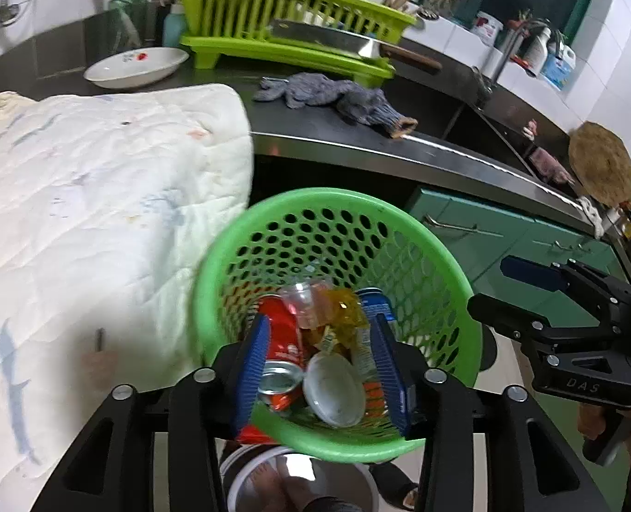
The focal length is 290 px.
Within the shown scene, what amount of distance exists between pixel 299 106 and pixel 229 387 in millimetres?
370

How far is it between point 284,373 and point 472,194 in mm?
406

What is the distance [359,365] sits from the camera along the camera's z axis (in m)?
0.31

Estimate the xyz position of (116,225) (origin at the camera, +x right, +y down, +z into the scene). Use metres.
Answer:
(-0.148, -0.021, 0.174)

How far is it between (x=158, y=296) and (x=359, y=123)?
13.38 inches

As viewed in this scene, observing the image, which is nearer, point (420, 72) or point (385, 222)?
point (385, 222)

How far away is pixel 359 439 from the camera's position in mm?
181

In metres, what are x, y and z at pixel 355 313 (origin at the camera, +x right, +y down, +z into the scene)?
(0.049, 0.070, 0.339)

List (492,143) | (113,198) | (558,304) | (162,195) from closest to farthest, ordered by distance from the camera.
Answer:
(113,198) < (162,195) < (492,143) < (558,304)

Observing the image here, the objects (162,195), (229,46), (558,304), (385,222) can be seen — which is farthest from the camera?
(558,304)

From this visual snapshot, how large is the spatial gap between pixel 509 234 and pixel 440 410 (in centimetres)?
60.8

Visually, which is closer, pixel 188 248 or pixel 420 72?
pixel 188 248

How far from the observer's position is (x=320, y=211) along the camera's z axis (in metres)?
0.32

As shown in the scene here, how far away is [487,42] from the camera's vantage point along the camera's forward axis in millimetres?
584

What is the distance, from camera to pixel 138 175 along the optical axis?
0.668 feet

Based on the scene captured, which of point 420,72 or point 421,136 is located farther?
point 420,72

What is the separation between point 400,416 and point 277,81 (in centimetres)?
45.4

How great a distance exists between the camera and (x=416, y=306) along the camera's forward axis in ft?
1.11

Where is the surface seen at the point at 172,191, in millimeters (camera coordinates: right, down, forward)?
(-126, -57, 225)

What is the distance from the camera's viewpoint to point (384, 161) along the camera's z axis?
1.150ft

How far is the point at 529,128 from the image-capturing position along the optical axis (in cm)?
75.1

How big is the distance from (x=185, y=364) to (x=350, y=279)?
26.0 cm

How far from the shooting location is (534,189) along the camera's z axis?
467 mm
